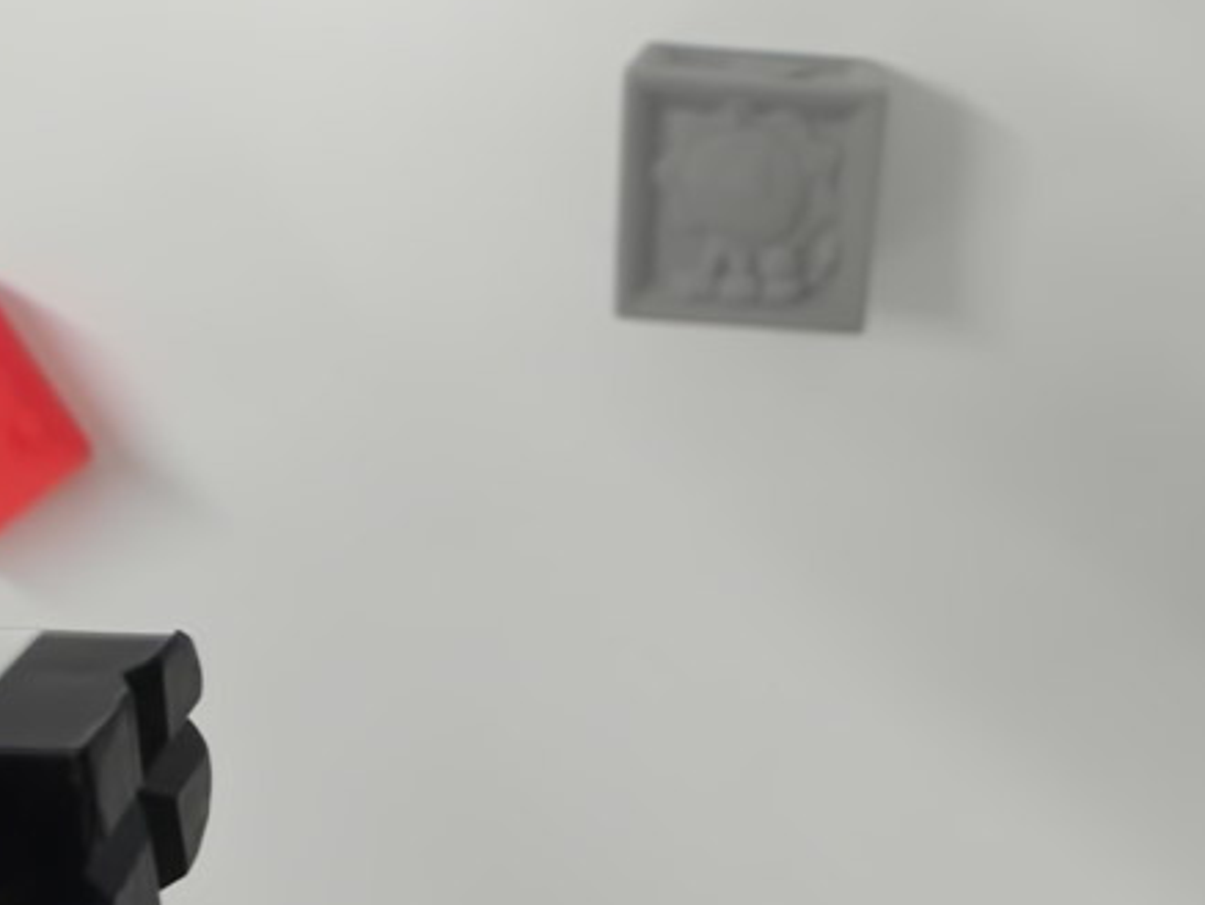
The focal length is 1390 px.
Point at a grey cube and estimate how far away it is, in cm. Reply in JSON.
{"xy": [752, 149], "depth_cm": 28.9}
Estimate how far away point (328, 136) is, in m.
0.337
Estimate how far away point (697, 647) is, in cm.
37.5
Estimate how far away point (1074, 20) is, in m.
0.331
